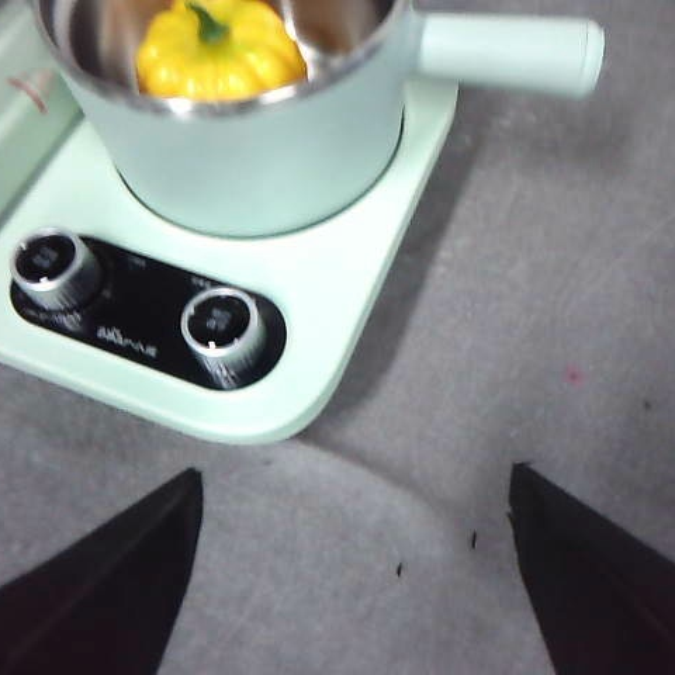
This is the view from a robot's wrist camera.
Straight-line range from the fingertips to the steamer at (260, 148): 0.169 m.
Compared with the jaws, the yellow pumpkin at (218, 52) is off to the left.
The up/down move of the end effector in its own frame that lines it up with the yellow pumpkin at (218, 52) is 0.087 m up.
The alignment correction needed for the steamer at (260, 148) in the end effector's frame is 0.037 m left and 0.050 m up.
